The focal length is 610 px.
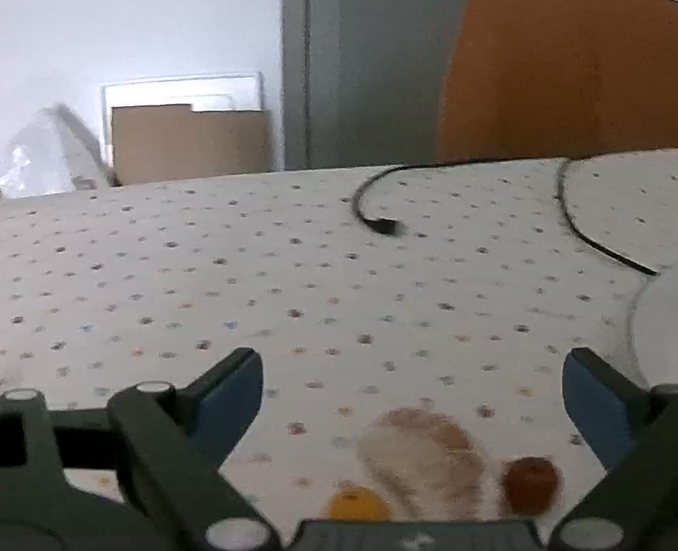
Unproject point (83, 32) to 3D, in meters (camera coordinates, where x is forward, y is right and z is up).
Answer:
(1.502, -0.743, 0.659)

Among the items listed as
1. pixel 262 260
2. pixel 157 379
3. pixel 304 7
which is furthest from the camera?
pixel 304 7

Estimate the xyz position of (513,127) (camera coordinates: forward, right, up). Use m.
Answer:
(0.678, 0.205, 0.174)

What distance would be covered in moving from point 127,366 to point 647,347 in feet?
0.88

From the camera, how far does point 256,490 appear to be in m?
0.25

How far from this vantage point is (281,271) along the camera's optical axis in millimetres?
395

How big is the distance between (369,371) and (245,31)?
1.48 m

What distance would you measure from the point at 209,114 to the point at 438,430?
1.50 m

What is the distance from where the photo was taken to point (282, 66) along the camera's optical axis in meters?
1.62

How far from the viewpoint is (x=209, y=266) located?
0.40m

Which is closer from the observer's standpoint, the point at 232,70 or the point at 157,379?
the point at 157,379

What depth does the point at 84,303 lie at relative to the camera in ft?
1.19

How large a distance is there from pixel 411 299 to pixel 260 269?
0.334 ft

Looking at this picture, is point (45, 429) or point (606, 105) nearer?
point (45, 429)

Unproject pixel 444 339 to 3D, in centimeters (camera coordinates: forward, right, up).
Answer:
(33.1, 5.8, -3.6)

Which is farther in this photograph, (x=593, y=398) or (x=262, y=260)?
(x=262, y=260)

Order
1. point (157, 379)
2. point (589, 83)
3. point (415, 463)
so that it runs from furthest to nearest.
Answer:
point (589, 83) > point (157, 379) > point (415, 463)

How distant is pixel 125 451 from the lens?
0.09m

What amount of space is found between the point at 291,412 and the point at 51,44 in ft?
5.33

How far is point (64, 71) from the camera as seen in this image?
1.55 meters

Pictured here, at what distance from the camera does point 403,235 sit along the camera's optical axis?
43.0cm

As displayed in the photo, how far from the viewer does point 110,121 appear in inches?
62.74

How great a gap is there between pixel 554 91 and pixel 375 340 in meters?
0.52
